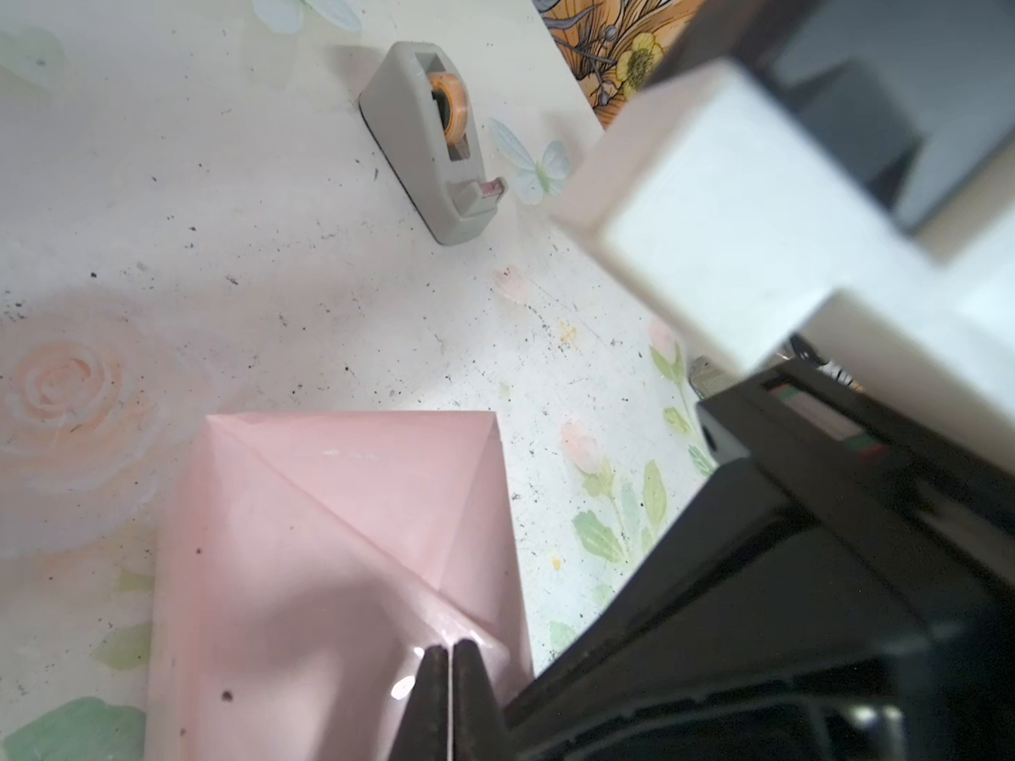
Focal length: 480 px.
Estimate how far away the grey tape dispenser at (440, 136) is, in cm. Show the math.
Real size ≈ 6.4 cm
Edge pixels: (390, 166), (473, 118)
Apparent size = √((473 - 390)² + (166 - 118)²) = 96 px
Depth = focal length × real size / apparent size = 480 × 6.4 / 96 = 32.0 cm
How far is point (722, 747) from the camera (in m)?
0.105
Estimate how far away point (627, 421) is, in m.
0.406
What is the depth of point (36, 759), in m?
0.161
